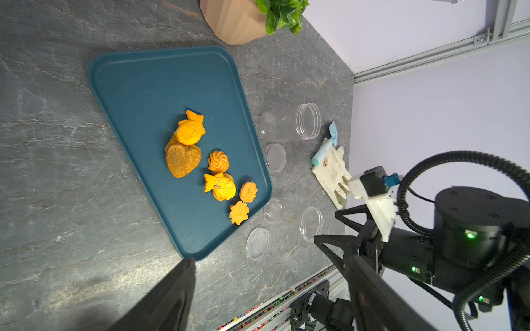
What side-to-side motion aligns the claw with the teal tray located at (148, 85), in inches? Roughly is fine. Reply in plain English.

Taken left-right from the claw, the teal tray located at (148, 85) is located 7 inches left.

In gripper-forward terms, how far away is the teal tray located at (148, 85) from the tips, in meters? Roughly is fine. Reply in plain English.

The teal tray located at (148, 85) lies ahead of the gripper tips, along the gripper axis, by 0.22 meters.

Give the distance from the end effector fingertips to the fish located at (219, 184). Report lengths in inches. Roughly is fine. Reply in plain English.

The gap between the jaw tips and the fish located at (219, 184) is about 9 inches.

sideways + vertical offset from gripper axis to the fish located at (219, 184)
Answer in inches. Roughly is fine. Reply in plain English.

The alignment correction needed for the fish located at (219, 184) in the tool frame is 3 inches left and 3 inches down.

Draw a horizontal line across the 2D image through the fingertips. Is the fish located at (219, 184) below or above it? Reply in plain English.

In the 2D image, the fish located at (219, 184) is above the fingertips.

